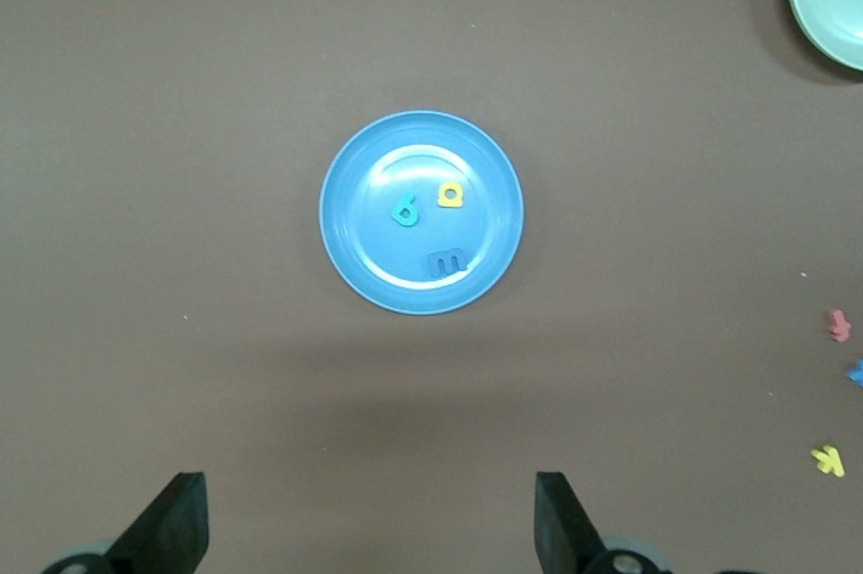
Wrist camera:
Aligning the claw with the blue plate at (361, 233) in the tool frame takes 1.5 in to the left and 2.7 in up.
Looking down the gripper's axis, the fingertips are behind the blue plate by 16.0 in.
